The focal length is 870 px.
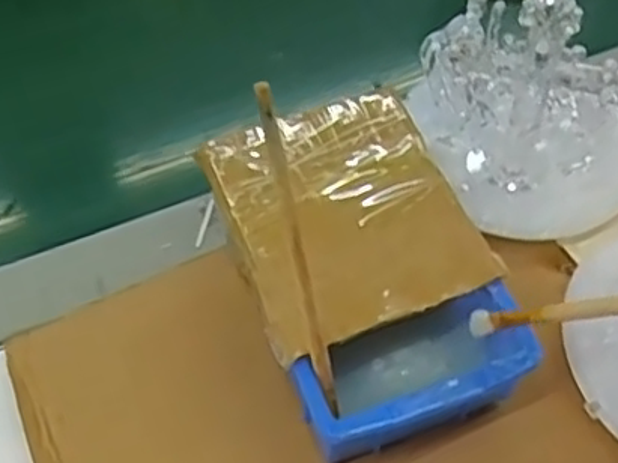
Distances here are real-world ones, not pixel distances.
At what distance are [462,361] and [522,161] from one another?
4.63 inches

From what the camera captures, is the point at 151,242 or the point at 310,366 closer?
the point at 310,366

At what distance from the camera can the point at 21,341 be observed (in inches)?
15.61

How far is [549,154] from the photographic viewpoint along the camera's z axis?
45.3cm

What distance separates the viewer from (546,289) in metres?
0.418

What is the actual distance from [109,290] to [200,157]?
83 mm

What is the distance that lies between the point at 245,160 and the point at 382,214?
0.067 m

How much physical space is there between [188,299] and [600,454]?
0.200 m

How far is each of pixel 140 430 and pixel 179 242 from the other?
10.0cm

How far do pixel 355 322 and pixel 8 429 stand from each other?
0.513 ft

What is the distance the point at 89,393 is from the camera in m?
0.385

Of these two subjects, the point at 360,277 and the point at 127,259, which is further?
the point at 127,259

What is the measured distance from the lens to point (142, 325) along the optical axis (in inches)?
16.15

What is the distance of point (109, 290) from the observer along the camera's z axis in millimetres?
420

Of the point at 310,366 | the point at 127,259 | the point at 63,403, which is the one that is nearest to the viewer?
the point at 310,366

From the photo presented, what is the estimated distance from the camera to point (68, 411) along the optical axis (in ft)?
1.242

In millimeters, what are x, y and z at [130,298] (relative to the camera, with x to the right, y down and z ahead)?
(-86, 32, 418)

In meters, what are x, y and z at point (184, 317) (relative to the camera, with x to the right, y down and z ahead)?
(-0.059, 0.041, 0.414)

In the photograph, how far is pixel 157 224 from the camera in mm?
444

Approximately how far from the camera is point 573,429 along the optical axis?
1.229 ft

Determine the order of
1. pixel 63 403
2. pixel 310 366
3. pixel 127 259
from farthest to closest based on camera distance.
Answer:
pixel 127 259 → pixel 63 403 → pixel 310 366

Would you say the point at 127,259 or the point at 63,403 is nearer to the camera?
the point at 63,403

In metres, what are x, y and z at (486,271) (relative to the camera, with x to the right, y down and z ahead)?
(0.074, 0.017, 0.363)
